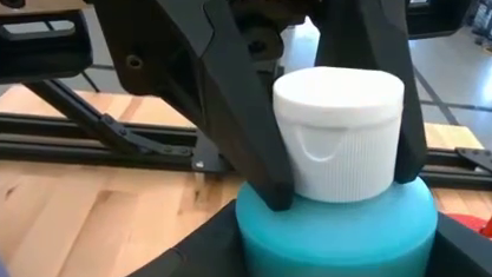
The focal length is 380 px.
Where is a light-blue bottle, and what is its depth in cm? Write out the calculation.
Location: (339, 249)
Opposite edges: (241, 228), (434, 228)
Span in pixels = 434 - 241 = 193 px
Real span ~ 4.1 cm
Distance from the camera = focal length * real span / span in pixels = 380 * 4.1 / 193 = 8.1 cm
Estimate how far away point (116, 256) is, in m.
0.371
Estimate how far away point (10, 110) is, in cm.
51.0
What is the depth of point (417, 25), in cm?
16.9
